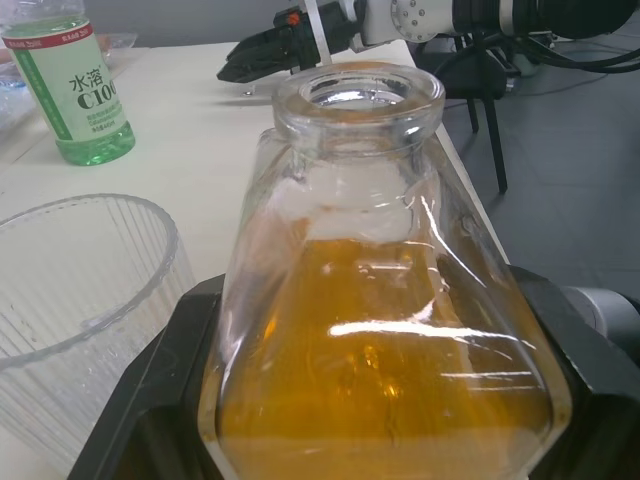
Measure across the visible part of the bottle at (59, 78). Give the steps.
Real size ~ 5.9 cm
Endpoints: (30, 90), (103, 61)
Size in the image = sqrt((103 - 30)**2 + (90 - 61)**2) = 79 px
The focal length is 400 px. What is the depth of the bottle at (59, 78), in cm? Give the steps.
Distance = focal length * real size / size in the image = 400 * 5.9 / 79 = 29.9 cm
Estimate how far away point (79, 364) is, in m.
0.095
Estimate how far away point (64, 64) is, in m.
0.292
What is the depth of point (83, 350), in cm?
9.3
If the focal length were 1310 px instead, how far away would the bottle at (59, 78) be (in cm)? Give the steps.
Distance = focal length * real size / size in the image = 1310 * 5.9 / 79 = 97.8 cm
